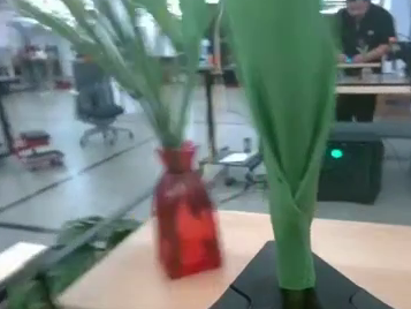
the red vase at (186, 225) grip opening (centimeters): 5
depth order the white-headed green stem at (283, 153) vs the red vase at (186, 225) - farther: red vase
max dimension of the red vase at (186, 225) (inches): 4
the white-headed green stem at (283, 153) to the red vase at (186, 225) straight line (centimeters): 25
